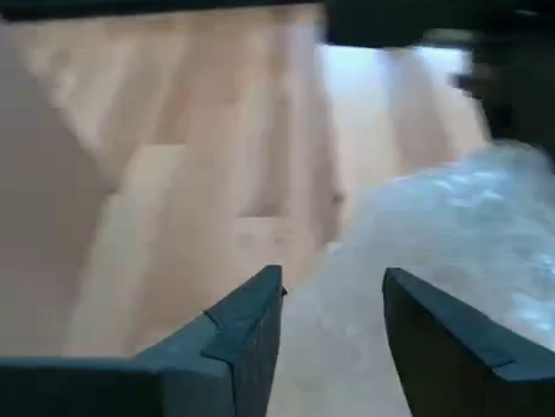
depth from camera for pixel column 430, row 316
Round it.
0.07 m

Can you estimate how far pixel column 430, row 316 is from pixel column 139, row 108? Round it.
0.36 m

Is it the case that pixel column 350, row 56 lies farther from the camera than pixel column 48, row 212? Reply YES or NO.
YES

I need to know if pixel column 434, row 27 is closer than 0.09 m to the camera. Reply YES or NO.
NO

